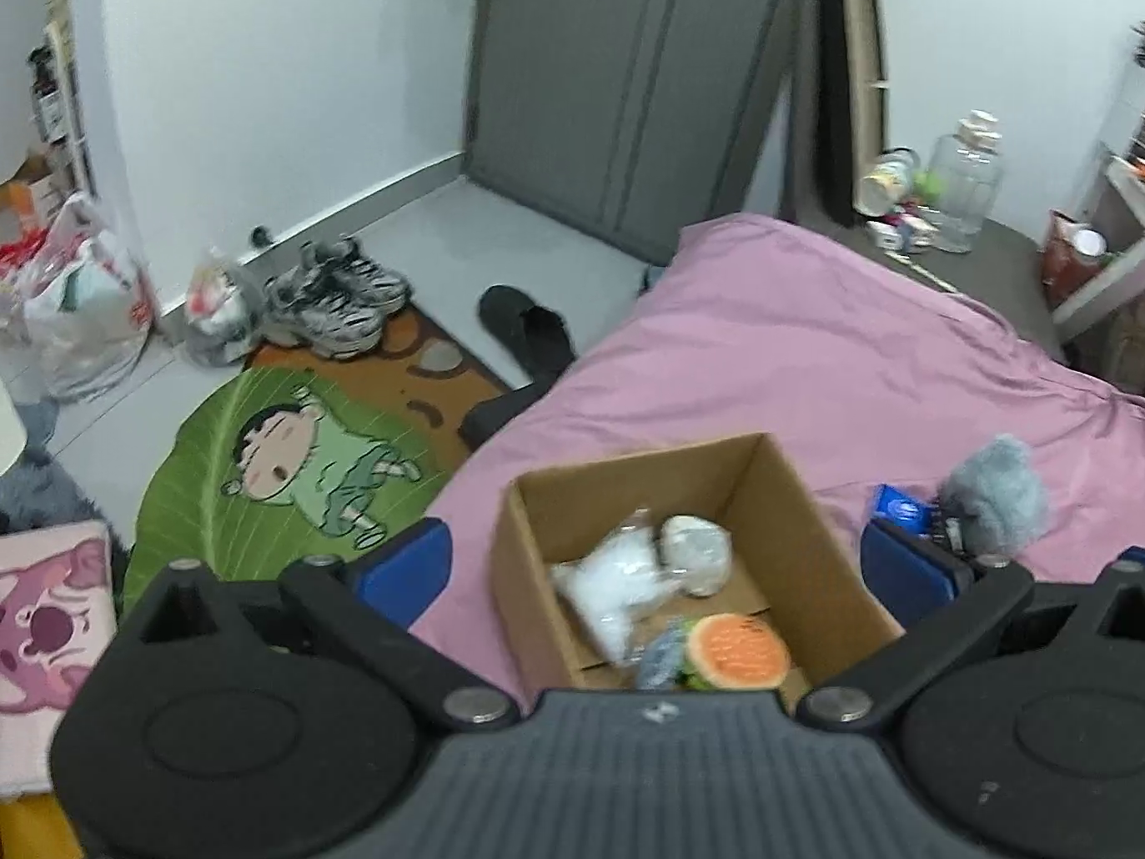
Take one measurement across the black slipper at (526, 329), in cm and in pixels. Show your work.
Real size ≈ 10.8 cm
Opposite edges: (507, 348), (548, 309)
Apparent size = √((548 - 507)² + (348 - 309)²) = 57 px
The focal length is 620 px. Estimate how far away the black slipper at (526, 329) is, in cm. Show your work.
Distance = focal length × real size / apparent size = 620 × 10.8 / 57 = 117.5 cm
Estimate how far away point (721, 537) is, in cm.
35.9
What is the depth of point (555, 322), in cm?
114.7
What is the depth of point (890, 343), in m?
0.60
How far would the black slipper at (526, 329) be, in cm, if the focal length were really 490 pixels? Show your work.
Distance = focal length × real size / apparent size = 490 × 10.8 / 57 = 92.8 cm
